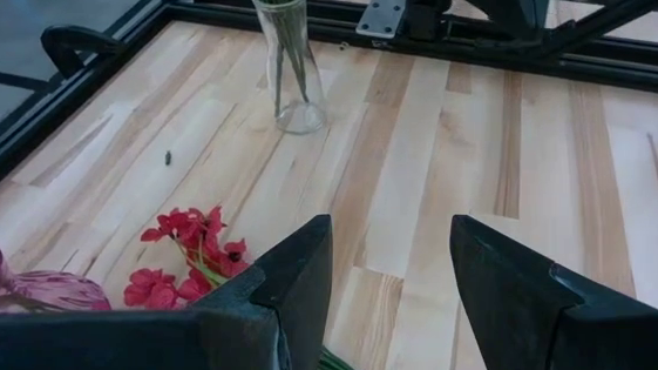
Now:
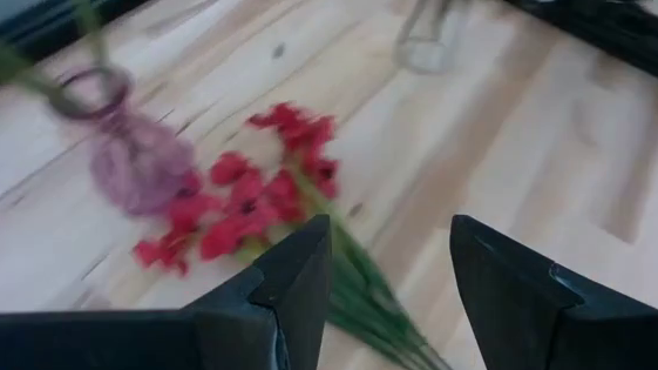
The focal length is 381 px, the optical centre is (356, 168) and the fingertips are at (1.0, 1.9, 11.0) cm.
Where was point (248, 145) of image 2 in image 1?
[156, 257]
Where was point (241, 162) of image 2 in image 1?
[154, 275]
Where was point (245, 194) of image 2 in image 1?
[157, 305]
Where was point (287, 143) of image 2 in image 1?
[187, 244]
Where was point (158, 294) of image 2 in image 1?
out of view
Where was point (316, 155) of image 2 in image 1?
[216, 245]
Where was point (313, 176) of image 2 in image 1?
[220, 264]
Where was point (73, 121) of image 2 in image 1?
out of view
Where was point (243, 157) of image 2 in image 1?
[155, 270]
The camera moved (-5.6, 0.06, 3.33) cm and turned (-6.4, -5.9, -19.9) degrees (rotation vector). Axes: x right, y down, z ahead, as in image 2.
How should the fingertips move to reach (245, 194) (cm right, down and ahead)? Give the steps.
In image 1: (157, 305)
Lens distortion: small
With the camera's turn undone = (157, 305) rotated by (6.4, 5.9, 19.9) degrees = (183, 191)
Parallax in x = 183 - 245 = -62 px
Pixels from centre = 183 - 356 = -173 px
Depth = (focal length * move right - pixels from centre * move ahead) / parallax = (381 * (-5.6) - (-173) * 3.33) / (-62) = (-2133.6 - (-576.09)) / (-62) = -1557.51 / (-62) = 25.1 cm
Right of the camera = (x - centre x) * depth / focal length = (245 - 356) * 25.1 / 381 = -7.3 cm
Down from the camera = (y - centre y) * depth / focal length = (194 - 168) * 25.1 / 381 = 1.7 cm
Offset = (right, down, depth) - fingertips = (-7.3, 1.7, 25.1) - (1.0, 1.9, 11.0) = (-8.3, -0.2, 14.1) cm
Between the fingers? no
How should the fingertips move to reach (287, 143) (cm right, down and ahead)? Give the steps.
In image 1: (187, 244)
Lens distortion: small
With the camera's turn undone = (187, 244) rotated by (6.4, 5.9, 19.9) degrees = (225, 147)
Parallax in x = 225 - 287 = -62 px
Pixels from centre = 225 - 356 = -131 px
Depth = (focal length * move right - pixels from centre * move ahead) / parallax = (381 * (-5.6) - (-131) * 3.33) / (-62) = (-2133.6 - (-436.23)) / (-62) = -1697.37 / (-62) = 27.4 cm
Right of the camera = (x - centre x) * depth / focal length = (287 - 356) * 27.4 / 381 = -5.0 cm
Down from the camera = (y - centre y) * depth / focal length = (143 - 168) * 27.4 / 381 = -1.8 cm
Offset = (right, down, depth) - fingertips = (-5.0, -1.8, 27.4) - (1.0, 1.9, 11.0) = (-6.0, -3.7, 16.4) cm
Between the fingers? no
